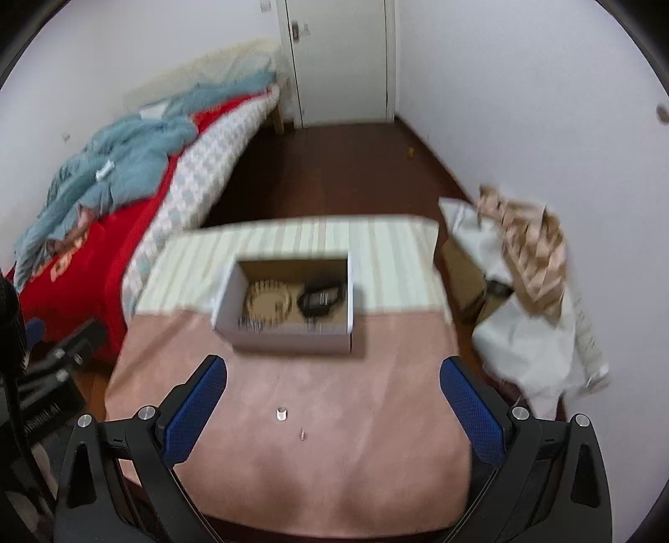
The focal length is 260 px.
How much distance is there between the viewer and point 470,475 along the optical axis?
229 millimetres

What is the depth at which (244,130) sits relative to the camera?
1.00 meters

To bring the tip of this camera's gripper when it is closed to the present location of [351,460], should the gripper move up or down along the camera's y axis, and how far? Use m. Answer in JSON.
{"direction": "down", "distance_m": 0.178}

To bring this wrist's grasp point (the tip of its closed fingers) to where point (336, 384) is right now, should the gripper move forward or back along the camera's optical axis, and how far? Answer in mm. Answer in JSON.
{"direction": "forward", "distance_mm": 192}

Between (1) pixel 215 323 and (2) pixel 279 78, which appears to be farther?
(2) pixel 279 78

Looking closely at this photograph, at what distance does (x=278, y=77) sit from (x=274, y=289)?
79.51 inches

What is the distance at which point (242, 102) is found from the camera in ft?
4.03

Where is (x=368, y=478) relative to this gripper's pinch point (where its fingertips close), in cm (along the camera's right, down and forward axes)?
(4.1, 19.7, 11.4)

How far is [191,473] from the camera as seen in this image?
9.52 inches

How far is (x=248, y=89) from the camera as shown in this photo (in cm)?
134.1

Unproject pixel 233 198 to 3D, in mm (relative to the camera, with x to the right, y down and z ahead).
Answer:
(-579, -499, 1376)

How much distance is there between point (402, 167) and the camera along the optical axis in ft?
4.84

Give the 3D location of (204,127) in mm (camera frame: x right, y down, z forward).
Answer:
(-613, -747, 951)

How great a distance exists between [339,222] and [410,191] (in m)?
0.98

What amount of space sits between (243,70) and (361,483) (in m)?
2.38

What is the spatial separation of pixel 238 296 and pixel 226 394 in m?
0.15

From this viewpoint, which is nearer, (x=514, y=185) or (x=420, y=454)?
(x=420, y=454)

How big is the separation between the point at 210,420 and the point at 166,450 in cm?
30.1

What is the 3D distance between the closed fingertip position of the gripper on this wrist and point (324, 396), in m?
0.21

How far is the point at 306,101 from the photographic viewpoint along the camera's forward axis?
1.85m

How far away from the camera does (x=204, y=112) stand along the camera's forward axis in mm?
1247

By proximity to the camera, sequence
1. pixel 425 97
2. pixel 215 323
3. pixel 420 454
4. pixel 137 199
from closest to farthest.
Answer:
pixel 420 454 → pixel 215 323 → pixel 137 199 → pixel 425 97

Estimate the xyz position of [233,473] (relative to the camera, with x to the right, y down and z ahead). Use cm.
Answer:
(-12.8, 24.5, 24.8)

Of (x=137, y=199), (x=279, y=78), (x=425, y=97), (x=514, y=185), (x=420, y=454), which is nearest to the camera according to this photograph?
(x=420, y=454)

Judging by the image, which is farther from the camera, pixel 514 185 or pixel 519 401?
pixel 514 185

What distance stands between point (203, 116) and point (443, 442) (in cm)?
176.2

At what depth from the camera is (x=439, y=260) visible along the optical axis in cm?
100.3
